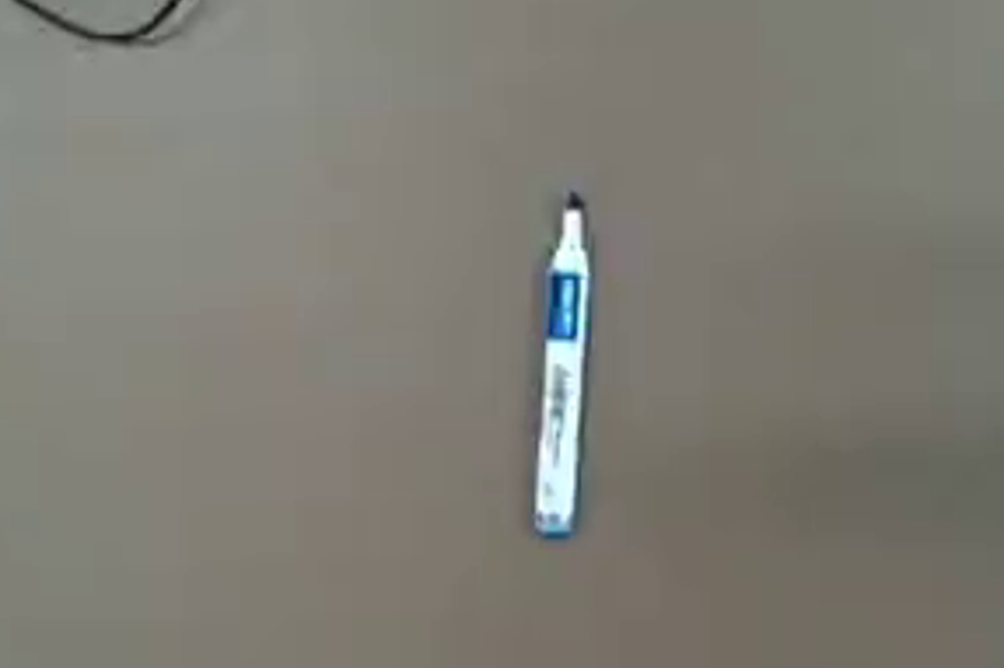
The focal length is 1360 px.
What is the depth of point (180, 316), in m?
0.55
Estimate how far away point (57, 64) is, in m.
0.54
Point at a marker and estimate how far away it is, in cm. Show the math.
Location: (568, 267)
Endpoints: (555, 537), (574, 198)
Apparent size = √((574 - 555)² + (537 - 198)²) = 340 px
True size ≈ 13.7 cm
Distance = focal length × true size / apparent size = 1360 × 13.7 / 340 = 54.8 cm
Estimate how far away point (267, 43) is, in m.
0.54
